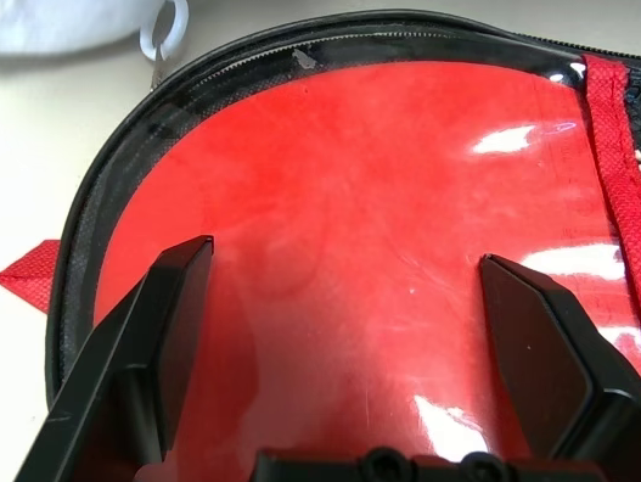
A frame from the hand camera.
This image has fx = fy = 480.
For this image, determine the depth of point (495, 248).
13.1 centimetres
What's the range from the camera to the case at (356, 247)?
13.3 centimetres
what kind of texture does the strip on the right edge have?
a woven, fabric-like texture
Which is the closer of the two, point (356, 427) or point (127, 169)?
point (356, 427)
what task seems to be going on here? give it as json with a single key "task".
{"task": "handling or reaching for a zippered pouch or case with a gripper"}
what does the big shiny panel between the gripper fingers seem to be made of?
it looks like smooth, glossy plastic or vinyl.
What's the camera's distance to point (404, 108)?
15.1 centimetres
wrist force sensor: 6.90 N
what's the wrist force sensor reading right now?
the wrist force sensor reads 6.90 N.
